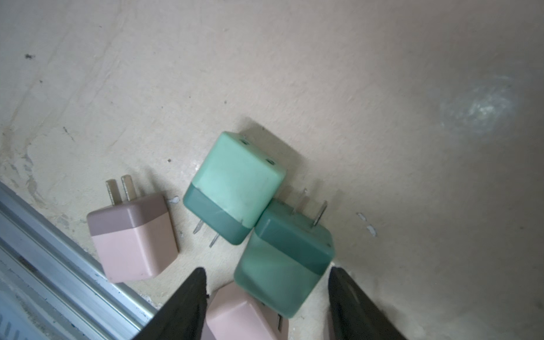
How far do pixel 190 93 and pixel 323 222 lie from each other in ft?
0.375

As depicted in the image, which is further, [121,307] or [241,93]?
[121,307]

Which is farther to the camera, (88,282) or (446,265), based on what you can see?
(88,282)

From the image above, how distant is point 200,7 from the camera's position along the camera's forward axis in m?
0.120

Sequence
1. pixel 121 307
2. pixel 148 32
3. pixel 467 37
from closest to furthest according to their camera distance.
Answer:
pixel 467 37 < pixel 148 32 < pixel 121 307

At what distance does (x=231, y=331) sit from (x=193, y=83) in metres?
0.142

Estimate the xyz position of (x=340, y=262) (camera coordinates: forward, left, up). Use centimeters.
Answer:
(12.4, -4.2, -5.4)

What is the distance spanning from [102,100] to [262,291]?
163 millimetres

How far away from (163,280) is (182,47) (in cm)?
15.6

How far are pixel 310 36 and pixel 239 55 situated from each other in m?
0.043

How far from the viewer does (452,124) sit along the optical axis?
0.104 metres

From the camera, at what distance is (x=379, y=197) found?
11.5 cm

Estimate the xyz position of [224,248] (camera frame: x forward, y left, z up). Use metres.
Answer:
(0.137, 0.033, -0.051)

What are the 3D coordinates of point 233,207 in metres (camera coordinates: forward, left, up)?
(0.103, 0.020, -0.018)

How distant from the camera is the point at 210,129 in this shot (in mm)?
128

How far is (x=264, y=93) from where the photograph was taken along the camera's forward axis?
11.9 cm

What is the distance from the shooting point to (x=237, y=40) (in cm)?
11.8

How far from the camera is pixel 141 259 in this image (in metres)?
0.118

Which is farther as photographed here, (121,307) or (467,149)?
(121,307)

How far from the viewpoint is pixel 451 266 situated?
113mm

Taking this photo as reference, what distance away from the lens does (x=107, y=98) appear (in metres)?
0.139

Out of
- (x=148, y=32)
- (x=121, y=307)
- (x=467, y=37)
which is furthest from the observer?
(x=121, y=307)

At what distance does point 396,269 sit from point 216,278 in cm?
11.7
